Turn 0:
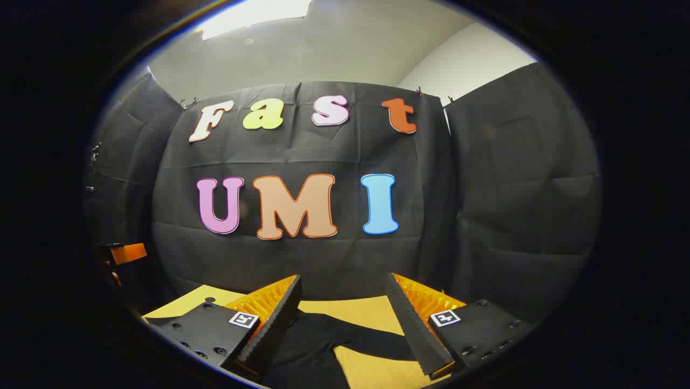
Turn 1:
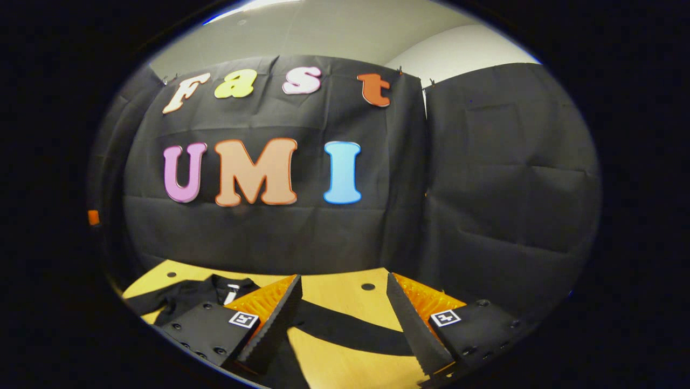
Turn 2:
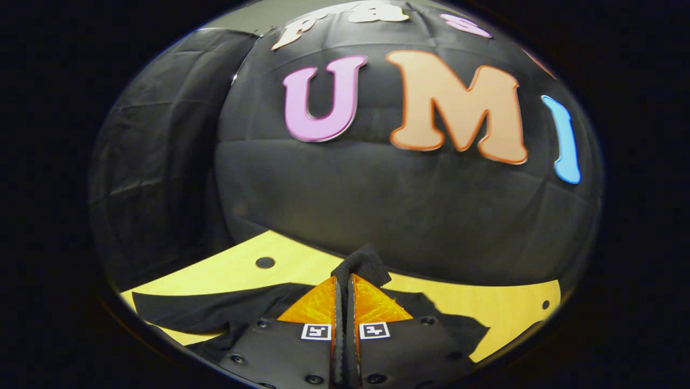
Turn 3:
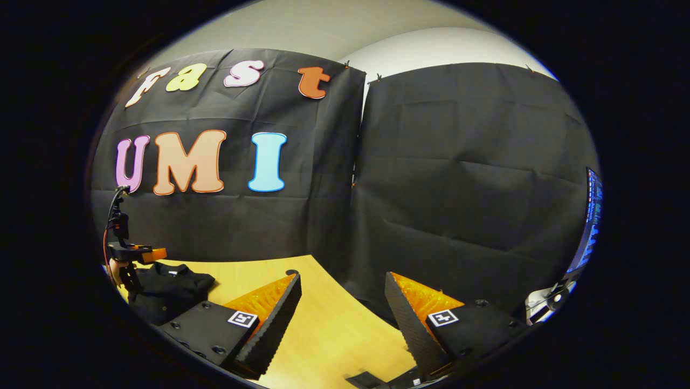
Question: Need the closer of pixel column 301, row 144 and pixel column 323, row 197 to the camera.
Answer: Pixel column 301, row 144

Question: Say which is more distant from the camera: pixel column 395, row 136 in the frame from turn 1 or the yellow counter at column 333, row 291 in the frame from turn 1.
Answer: Pixel column 395, row 136 in the frame from turn 1

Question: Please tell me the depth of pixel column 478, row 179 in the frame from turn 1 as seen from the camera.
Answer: 622 mm

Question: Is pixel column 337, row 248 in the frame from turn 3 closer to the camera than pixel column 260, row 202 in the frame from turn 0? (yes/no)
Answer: No

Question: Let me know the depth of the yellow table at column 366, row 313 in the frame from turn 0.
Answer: 572 mm

